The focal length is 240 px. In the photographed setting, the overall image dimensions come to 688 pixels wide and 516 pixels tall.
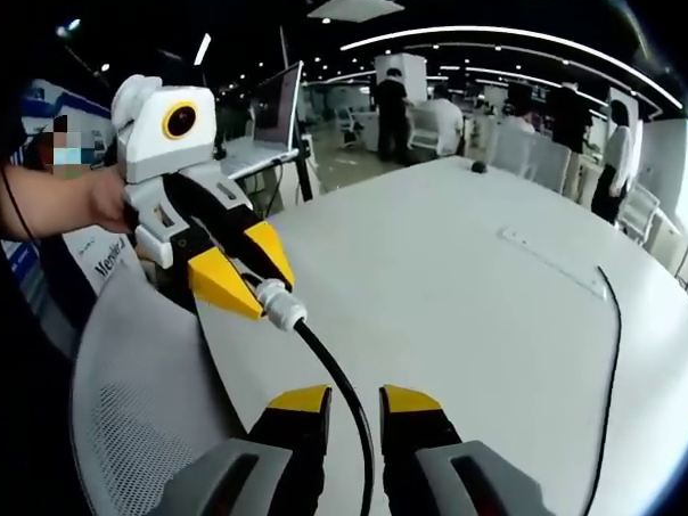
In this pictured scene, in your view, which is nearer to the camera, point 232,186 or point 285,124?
point 232,186

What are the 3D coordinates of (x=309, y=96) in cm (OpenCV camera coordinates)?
(-75.3, -349.7, 432.0)

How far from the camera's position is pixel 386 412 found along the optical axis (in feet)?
0.240

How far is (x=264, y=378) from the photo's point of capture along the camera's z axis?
251 millimetres

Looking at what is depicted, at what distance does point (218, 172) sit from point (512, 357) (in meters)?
0.374

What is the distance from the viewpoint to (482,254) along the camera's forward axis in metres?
0.402

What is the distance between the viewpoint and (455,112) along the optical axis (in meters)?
2.189

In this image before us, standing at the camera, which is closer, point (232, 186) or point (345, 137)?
point (232, 186)

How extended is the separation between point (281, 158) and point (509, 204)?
0.638m

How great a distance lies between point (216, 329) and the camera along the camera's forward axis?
315mm

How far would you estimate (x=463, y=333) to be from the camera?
0.277m

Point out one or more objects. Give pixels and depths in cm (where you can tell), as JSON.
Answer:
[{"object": "cable", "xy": [334, 375]}, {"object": "gland", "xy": [278, 304], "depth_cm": 11.3}]

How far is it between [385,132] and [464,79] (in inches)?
106.27

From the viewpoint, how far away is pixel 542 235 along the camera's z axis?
440 mm

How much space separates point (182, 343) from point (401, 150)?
3.489m

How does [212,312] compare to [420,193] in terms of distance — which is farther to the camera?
[420,193]

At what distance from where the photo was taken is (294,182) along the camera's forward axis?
1.971m

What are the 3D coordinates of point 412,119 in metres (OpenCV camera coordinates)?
(0.802, -1.651, 2.430)
